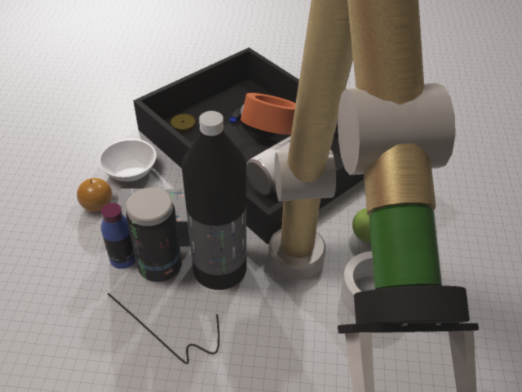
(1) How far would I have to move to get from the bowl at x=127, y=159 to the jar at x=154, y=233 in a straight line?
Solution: 326 millimetres
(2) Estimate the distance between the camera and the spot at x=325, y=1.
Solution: 539 millimetres
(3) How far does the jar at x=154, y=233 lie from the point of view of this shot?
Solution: 851 millimetres
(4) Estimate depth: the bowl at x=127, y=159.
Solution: 1134 millimetres
